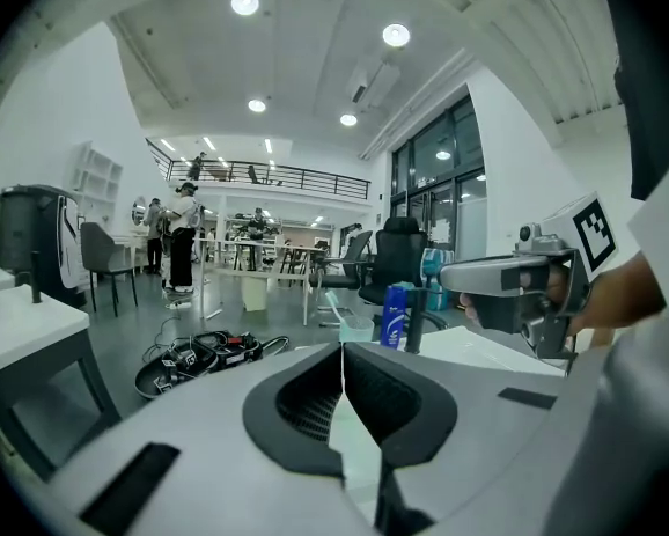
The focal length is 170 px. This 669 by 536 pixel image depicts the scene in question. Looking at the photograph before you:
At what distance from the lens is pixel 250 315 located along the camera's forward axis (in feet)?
5.395

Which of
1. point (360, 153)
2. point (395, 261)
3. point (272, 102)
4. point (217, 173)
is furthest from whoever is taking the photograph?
point (360, 153)

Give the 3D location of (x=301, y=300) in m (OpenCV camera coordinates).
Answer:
(-0.453, 0.448, 2.368)

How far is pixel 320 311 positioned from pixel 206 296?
4.781 ft

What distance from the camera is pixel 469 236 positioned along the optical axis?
2784 mm

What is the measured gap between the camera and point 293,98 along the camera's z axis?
378.0 cm

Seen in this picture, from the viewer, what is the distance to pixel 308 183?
5672 mm

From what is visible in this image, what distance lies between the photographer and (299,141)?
209.21 inches

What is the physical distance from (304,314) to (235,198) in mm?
5031

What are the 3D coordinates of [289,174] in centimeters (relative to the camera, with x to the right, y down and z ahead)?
(-156.4, -324.7, 550.3)

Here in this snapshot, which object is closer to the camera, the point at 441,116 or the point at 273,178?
the point at 441,116

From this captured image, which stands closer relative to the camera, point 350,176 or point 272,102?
point 272,102

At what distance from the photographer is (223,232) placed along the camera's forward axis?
4.791 meters

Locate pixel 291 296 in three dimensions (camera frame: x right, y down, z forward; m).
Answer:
(-0.630, 0.424, 2.491)

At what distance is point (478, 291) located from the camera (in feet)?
0.440

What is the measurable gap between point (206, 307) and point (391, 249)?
201.8 centimetres

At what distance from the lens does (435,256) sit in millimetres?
2204

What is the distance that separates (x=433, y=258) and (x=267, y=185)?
499.9 centimetres

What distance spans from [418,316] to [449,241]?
3631mm

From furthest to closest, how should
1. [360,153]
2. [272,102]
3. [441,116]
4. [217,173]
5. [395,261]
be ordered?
[360,153] → [217,173] → [272,102] → [441,116] → [395,261]

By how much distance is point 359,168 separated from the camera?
606.3 cm

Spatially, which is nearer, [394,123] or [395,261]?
[395,261]

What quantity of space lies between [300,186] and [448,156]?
15.011 ft
